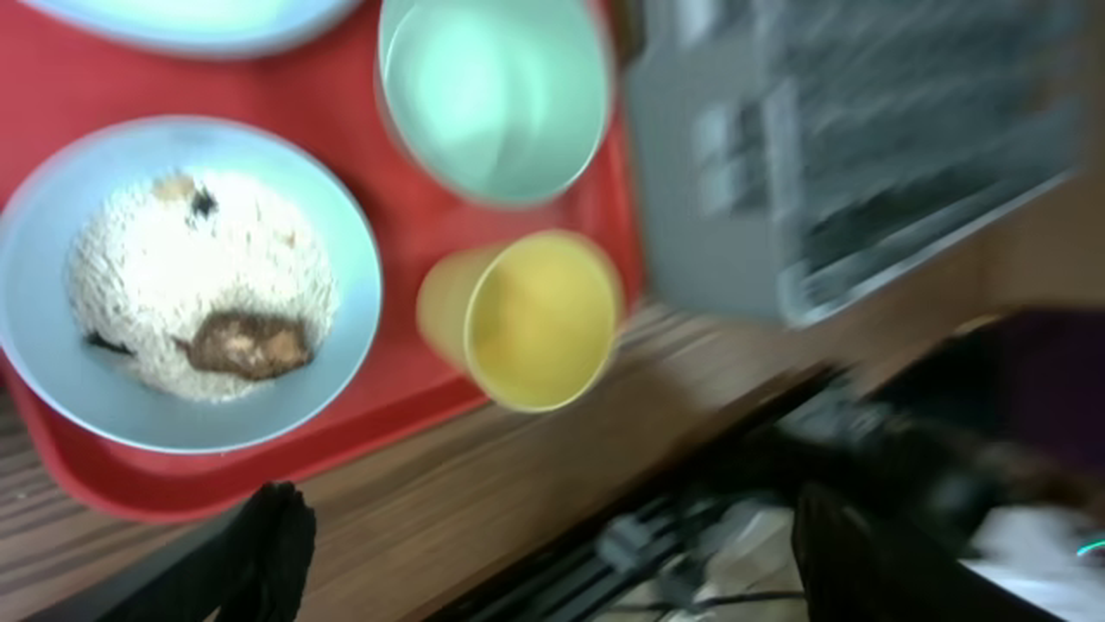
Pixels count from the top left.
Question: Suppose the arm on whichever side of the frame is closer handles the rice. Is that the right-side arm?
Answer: no

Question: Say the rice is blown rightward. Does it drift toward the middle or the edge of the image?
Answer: the middle

